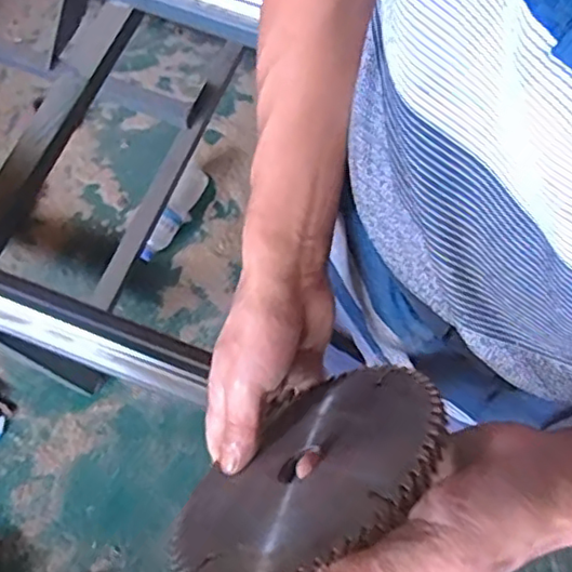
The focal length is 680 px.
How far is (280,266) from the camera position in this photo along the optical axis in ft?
1.379

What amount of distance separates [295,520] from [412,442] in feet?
0.238

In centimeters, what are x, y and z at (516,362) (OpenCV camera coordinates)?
(12.0, 3.9, 35.8)

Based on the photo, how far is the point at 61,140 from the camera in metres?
0.801

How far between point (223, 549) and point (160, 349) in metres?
0.335

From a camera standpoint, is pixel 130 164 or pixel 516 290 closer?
pixel 516 290

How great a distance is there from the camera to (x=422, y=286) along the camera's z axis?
380 mm

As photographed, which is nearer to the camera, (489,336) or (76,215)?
(489,336)

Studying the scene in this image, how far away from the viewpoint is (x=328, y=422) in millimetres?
419

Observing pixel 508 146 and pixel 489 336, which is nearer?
pixel 508 146

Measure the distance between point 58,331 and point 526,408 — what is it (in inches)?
17.60

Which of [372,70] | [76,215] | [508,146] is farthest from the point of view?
[76,215]

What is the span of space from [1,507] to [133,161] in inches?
28.99

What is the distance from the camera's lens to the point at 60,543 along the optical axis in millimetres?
1263

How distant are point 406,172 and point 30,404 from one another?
1.151 m

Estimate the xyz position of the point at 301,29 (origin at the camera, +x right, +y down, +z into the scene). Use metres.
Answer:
(0.009, -0.162, 0.412)

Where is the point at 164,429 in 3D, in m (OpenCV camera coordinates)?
(-0.230, 0.268, 1.308)

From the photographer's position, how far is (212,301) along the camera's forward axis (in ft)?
4.644

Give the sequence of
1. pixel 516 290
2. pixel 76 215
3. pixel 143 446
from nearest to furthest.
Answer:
1. pixel 516 290
2. pixel 143 446
3. pixel 76 215

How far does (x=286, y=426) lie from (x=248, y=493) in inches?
2.31

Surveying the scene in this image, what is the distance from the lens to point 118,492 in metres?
1.292

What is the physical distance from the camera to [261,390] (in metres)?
0.422

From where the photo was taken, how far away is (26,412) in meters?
1.321
